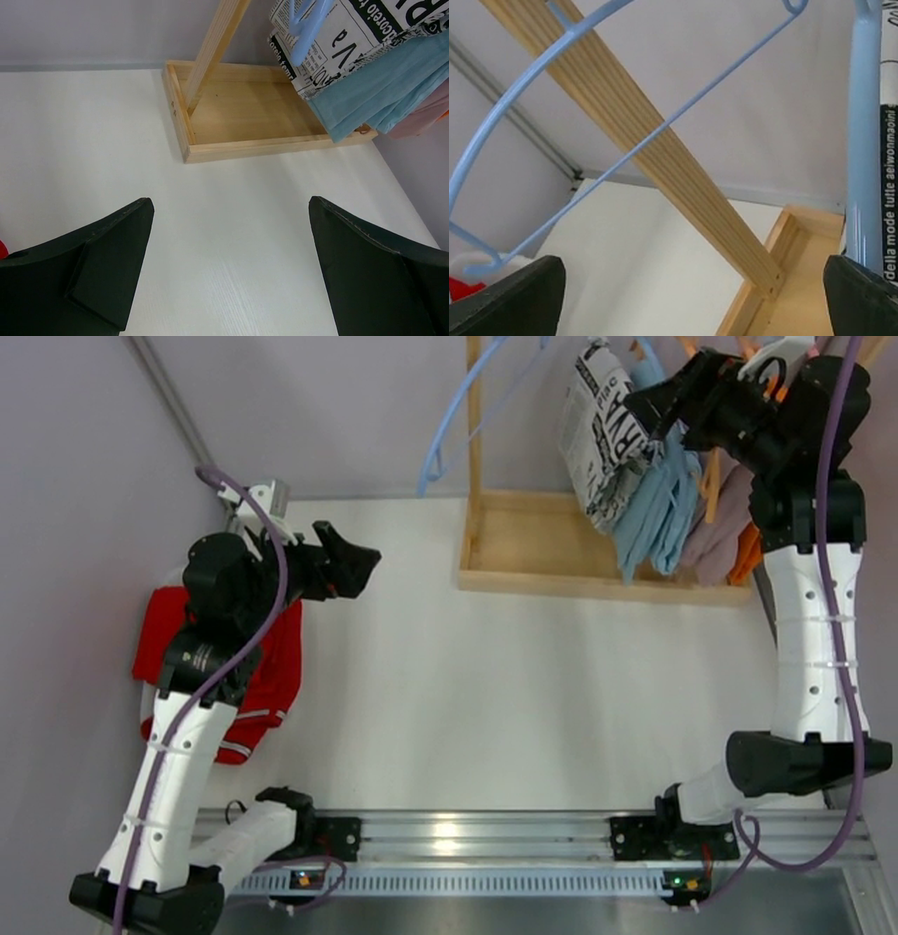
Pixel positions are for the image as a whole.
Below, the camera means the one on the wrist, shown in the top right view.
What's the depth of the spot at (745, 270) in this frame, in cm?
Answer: 58.9 centimetres
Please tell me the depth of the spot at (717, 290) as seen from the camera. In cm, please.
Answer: 72.2 centimetres
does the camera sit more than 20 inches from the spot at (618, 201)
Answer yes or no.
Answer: yes
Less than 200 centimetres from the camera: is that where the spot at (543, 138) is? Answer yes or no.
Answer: yes
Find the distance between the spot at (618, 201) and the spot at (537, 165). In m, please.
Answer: 0.223 metres
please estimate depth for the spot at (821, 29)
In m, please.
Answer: 0.491 metres
